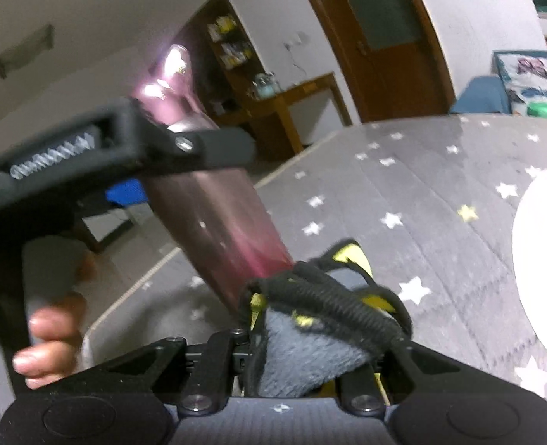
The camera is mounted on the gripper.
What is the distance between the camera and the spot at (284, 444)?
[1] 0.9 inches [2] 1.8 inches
[2]
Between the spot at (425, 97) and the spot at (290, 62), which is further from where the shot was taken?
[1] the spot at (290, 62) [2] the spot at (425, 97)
[1]
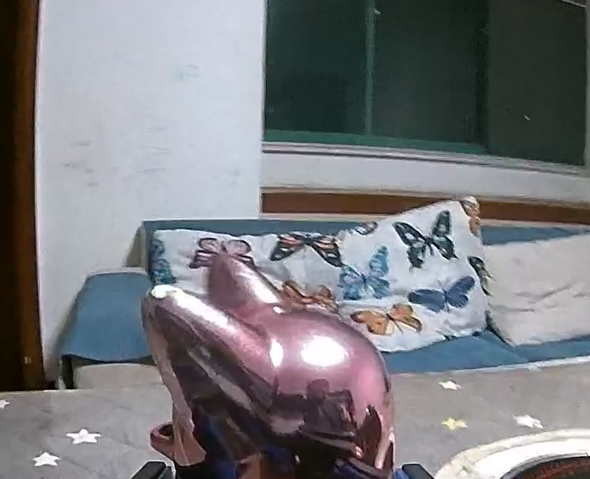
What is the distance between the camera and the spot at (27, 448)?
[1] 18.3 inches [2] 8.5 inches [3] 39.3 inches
[1]
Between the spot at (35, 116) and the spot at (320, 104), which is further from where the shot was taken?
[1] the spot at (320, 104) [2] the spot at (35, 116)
[1]
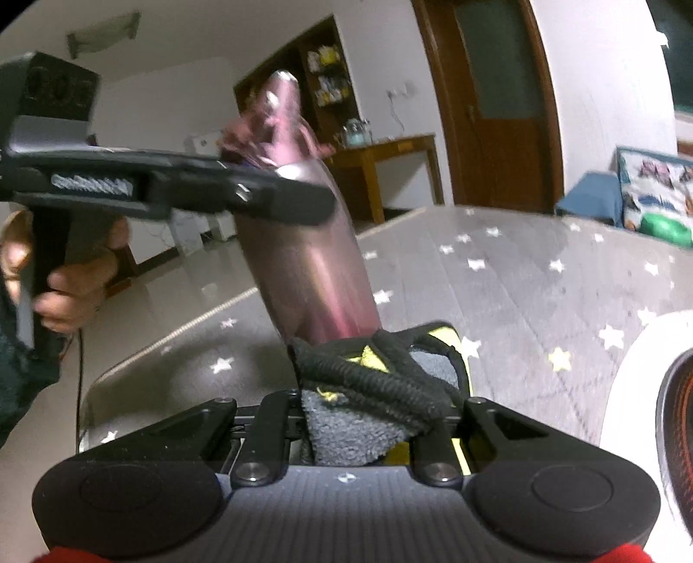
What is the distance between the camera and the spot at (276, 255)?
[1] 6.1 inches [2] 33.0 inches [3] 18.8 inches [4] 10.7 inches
[1]
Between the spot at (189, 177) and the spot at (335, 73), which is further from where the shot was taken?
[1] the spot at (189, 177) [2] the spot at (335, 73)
[2]
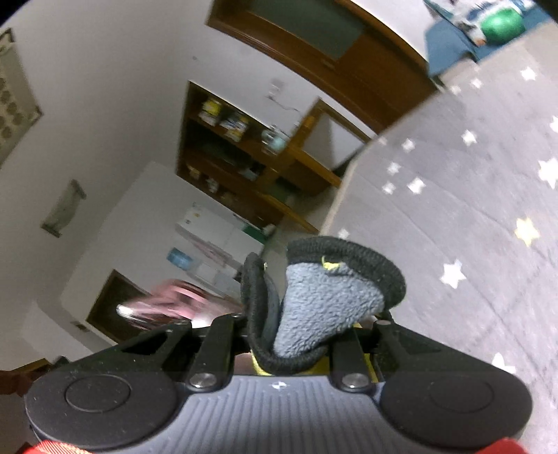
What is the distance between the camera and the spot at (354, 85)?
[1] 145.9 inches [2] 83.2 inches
[2]
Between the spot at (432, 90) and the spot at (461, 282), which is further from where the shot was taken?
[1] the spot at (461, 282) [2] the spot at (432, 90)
[2]
